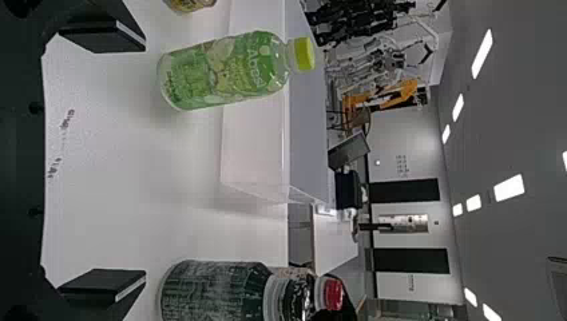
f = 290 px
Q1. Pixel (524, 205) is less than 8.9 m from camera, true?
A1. Yes

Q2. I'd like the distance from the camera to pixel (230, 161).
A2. Approx. 0.38 m

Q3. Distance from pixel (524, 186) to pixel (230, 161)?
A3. Approx. 4.78 m

